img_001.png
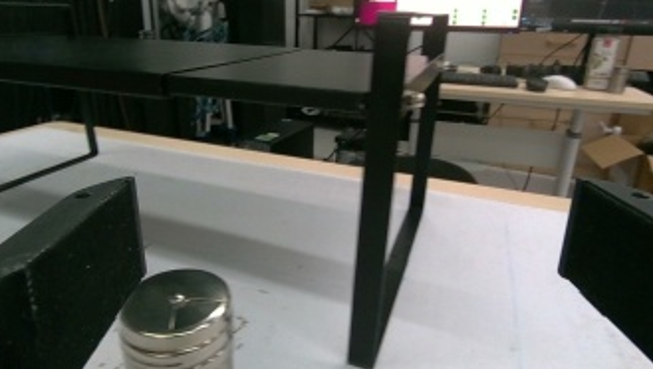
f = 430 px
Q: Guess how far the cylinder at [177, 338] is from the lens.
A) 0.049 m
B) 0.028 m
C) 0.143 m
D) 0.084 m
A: C
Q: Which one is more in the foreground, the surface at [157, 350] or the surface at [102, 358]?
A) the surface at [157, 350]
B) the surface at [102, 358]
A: A
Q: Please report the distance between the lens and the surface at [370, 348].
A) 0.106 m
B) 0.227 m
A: B
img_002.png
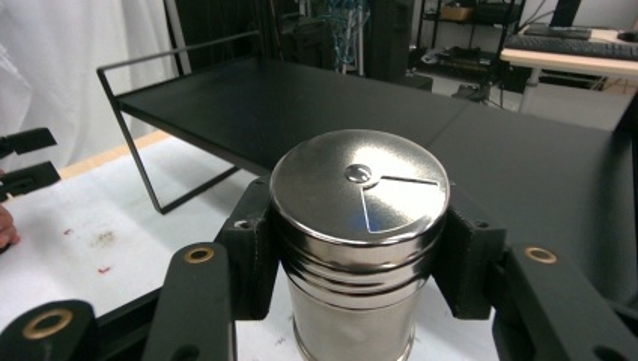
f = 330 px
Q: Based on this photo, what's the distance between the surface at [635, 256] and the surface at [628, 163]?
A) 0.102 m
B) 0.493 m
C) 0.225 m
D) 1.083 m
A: A
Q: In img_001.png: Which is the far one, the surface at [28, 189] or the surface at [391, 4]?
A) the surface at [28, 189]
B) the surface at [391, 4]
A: B
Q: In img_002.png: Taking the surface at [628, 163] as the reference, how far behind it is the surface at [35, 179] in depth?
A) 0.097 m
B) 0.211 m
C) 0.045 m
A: A
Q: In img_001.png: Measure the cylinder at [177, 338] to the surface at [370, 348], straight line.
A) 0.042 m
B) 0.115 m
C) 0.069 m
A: B
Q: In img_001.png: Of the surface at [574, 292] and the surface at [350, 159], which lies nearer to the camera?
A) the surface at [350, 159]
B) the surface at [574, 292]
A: B
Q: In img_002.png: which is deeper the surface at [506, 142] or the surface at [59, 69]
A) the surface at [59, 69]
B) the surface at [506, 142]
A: A
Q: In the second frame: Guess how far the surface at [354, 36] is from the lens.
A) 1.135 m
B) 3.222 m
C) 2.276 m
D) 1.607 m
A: C
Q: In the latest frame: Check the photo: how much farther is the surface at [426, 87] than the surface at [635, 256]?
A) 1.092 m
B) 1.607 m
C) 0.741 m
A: B
